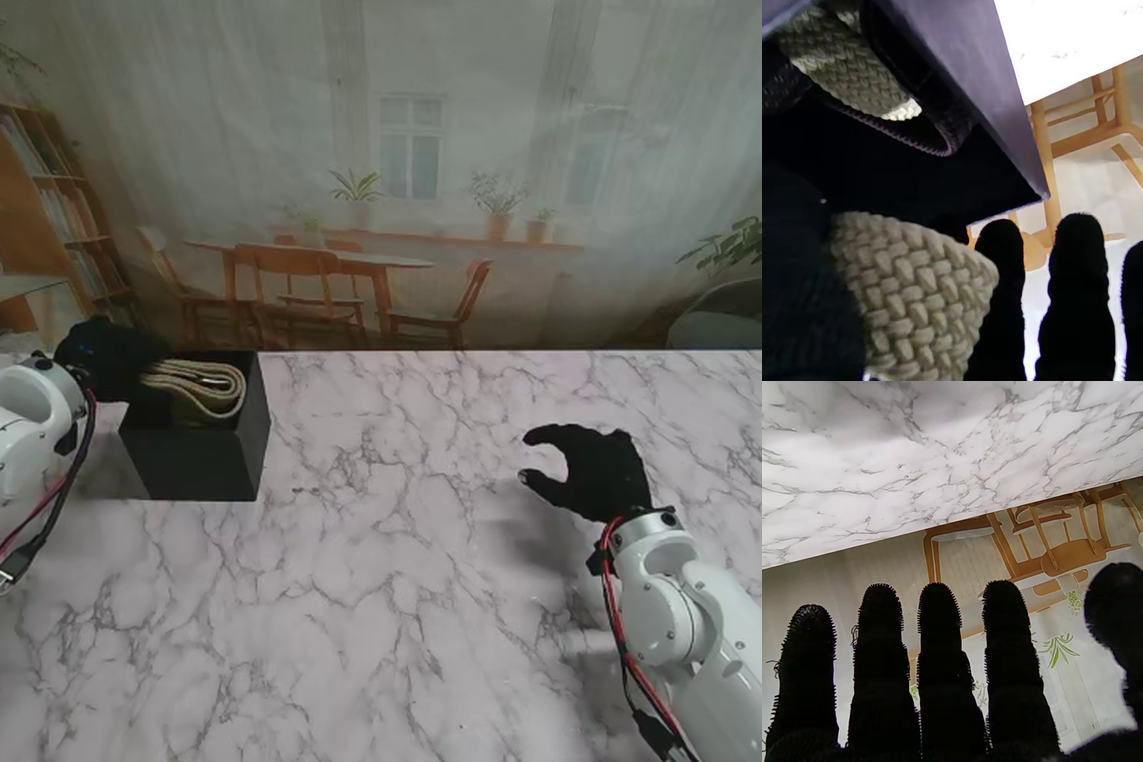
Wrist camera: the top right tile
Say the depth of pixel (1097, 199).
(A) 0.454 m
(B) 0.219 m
A
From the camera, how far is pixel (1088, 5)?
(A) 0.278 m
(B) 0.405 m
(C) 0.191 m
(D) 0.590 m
A
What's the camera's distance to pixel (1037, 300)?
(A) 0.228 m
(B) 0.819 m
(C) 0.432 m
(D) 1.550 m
C
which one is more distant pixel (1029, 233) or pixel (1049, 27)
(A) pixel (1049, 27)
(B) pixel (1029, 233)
B
